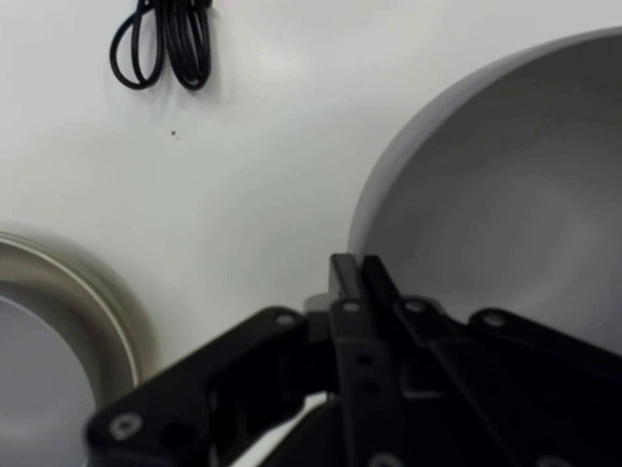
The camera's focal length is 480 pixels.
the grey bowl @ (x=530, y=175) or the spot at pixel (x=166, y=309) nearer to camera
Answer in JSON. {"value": "grey bowl @ (x=530, y=175)"}
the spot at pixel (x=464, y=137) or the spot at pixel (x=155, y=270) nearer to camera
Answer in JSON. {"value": "spot at pixel (x=464, y=137)"}
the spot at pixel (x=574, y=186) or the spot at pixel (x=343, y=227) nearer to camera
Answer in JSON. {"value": "spot at pixel (x=574, y=186)"}
